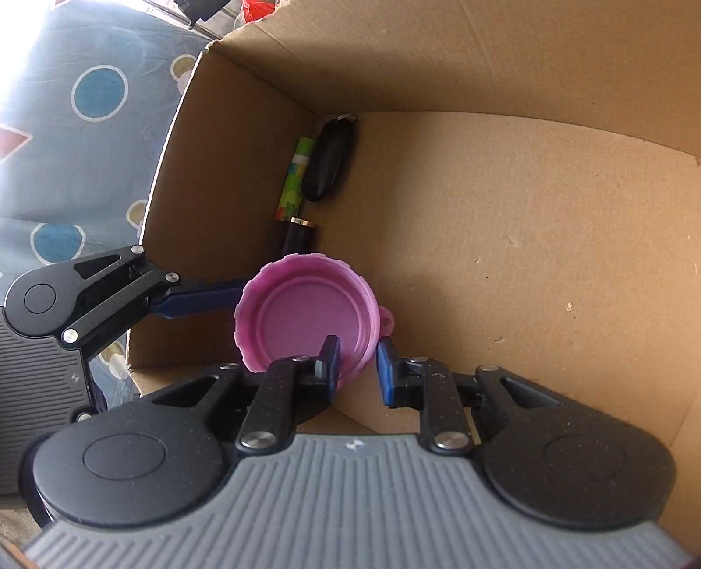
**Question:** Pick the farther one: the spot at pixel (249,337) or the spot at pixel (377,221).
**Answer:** spot at pixel (377,221)

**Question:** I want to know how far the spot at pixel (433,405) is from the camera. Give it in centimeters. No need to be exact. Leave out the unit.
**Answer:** 7

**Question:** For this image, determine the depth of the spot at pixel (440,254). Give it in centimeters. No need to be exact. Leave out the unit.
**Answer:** 20

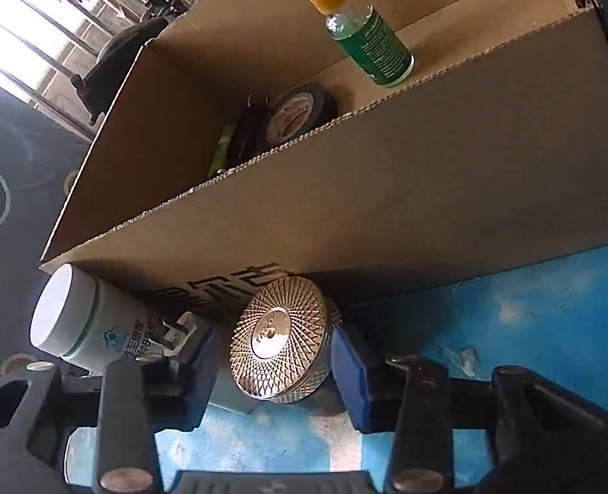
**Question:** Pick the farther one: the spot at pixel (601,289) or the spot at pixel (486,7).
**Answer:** spot at pixel (486,7)

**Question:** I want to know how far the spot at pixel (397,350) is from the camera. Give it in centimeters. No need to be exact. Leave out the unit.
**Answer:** 23

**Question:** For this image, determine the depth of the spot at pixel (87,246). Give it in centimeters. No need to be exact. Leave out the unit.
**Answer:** 24

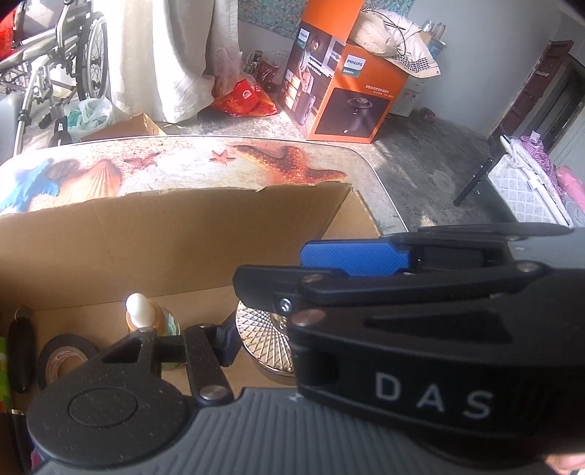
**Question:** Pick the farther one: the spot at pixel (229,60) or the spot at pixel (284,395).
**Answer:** spot at pixel (229,60)

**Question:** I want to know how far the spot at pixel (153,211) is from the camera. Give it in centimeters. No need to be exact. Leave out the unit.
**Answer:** 14

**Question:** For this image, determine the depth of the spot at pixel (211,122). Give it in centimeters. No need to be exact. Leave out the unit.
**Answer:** 116

